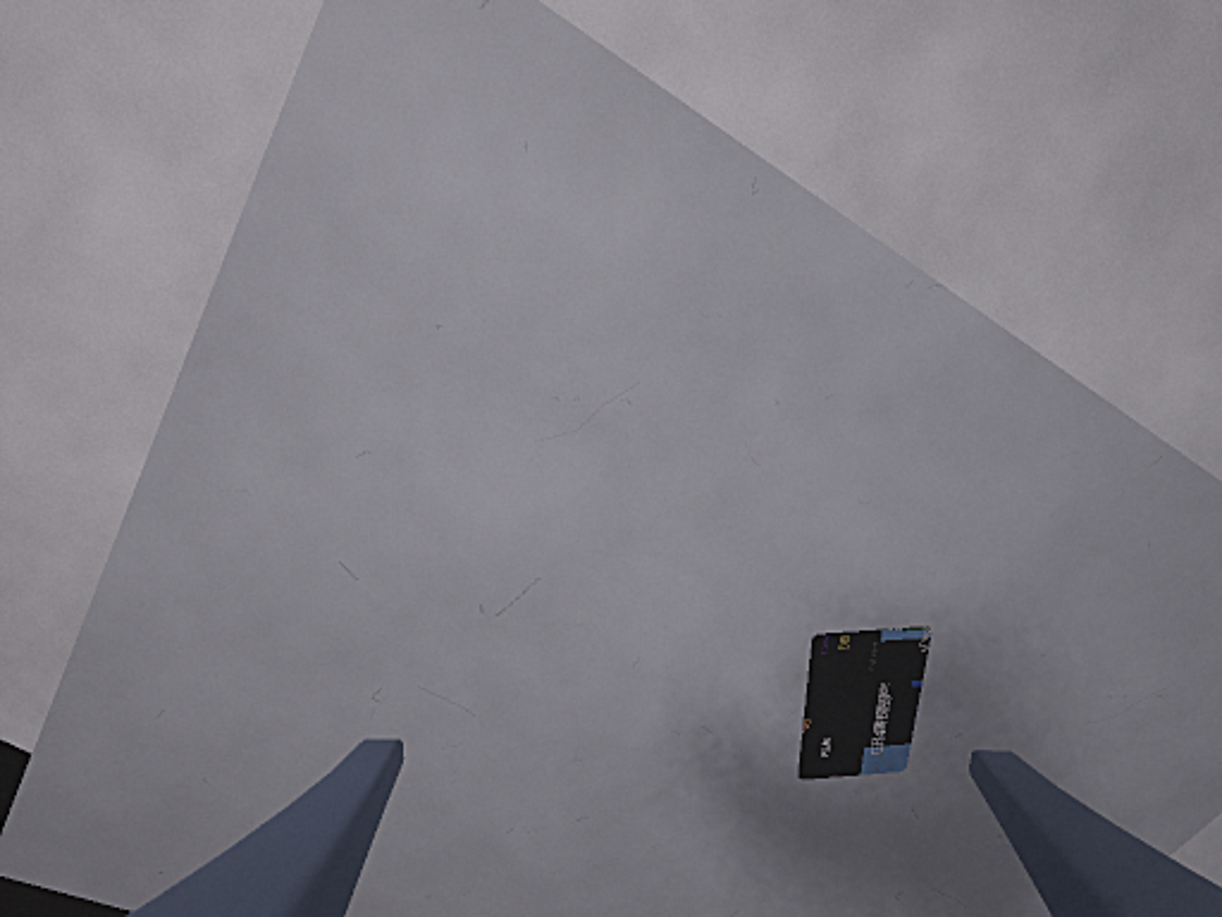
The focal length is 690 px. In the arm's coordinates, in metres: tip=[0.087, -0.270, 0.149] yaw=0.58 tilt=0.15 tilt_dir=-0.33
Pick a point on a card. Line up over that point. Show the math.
Card: pixel (862, 700)
Going straight down, the gripper lands at: (607, 403)
Offset right in the image: about 0.119 m
Offset up in the image: about -0.147 m
Image right, in the arm's axes = (cos(yaw), sin(yaw)) = (cos(0.58), sin(0.58)) = (0.836, 0.548)
Image up, in the arm's axes = (-sin(yaw), cos(yaw)) = (-0.548, 0.836)
Move = offset right * image right + offset up * image up = 0.119 * (0.836, 0.548) + (-0.147) * (-0.548, 0.836) = (0.180, -0.058) m
Goal = tip + move = (0.087, -0.270) + (0.180, -0.058) = (0.267, -0.328) m
Length of the move = sqrt(0.180^2 + (-0.058)^2) = 0.189 m
Lined up already (within 0.02 m)? 0.189 >= 0.02, so no
